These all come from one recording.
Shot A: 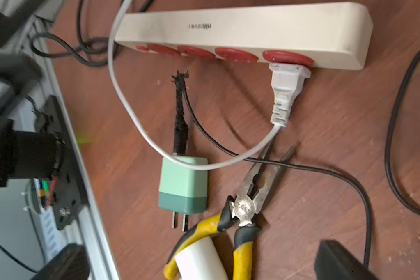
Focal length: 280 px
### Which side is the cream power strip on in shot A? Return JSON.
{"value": "right"}

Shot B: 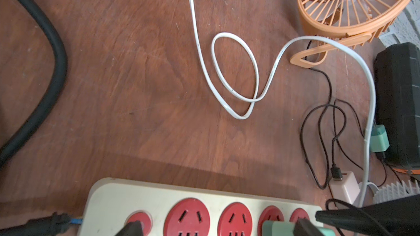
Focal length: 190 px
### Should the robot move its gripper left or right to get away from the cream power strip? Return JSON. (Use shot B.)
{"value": "right"}

